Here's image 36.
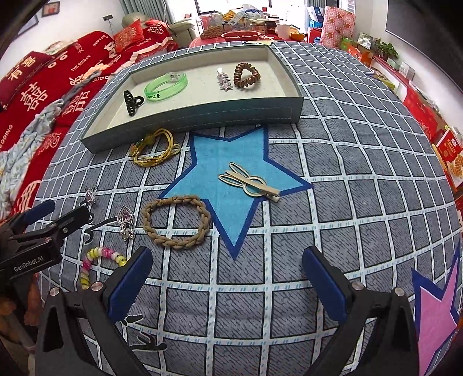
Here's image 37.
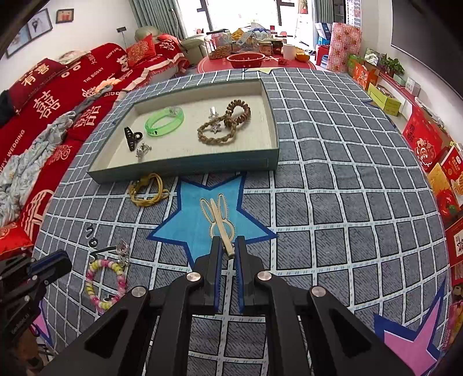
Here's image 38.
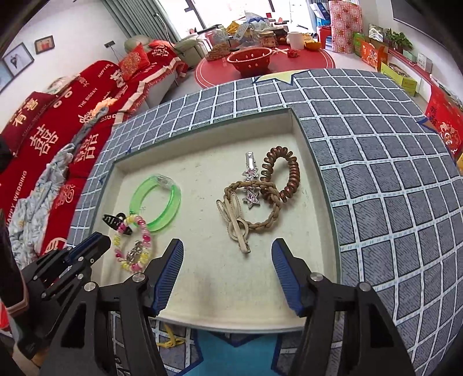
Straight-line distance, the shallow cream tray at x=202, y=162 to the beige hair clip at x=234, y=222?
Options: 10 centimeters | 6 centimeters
10 centimeters

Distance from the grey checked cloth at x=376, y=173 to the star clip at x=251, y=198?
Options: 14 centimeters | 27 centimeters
14 centimeters

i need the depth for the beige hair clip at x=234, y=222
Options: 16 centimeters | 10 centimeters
16 centimeters

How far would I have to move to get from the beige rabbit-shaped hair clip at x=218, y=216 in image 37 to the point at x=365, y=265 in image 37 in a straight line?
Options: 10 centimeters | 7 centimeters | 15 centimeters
15 centimeters

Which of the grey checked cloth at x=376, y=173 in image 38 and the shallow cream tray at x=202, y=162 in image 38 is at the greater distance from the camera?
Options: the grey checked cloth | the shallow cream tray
the shallow cream tray

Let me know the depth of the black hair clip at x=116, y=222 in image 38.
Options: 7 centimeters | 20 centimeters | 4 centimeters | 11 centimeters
20 centimeters

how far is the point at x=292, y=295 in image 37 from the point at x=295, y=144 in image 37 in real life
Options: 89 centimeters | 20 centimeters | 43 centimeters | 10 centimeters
20 centimeters

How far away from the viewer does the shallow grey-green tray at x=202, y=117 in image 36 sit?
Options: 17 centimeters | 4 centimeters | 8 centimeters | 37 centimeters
17 centimeters

